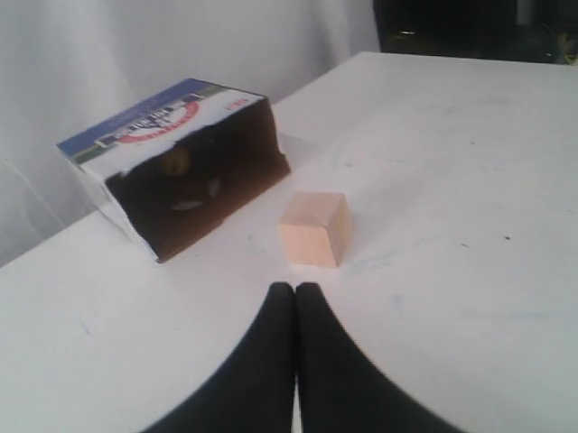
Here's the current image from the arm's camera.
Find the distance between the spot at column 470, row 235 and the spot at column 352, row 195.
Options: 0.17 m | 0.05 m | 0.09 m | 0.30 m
0.17 m
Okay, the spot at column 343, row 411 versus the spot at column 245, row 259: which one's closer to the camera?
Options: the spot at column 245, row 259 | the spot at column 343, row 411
the spot at column 343, row 411
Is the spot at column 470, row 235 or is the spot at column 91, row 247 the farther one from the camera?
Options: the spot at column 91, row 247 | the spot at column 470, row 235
the spot at column 91, row 247
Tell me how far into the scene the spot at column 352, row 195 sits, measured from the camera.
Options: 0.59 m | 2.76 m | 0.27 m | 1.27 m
0.59 m
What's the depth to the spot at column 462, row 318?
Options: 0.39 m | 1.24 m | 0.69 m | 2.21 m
0.39 m
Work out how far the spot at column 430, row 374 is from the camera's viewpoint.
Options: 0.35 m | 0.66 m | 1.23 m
0.35 m
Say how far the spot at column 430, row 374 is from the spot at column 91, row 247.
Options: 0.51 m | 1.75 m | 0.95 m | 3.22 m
0.51 m
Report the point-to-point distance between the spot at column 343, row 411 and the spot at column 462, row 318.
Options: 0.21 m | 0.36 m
0.36 m
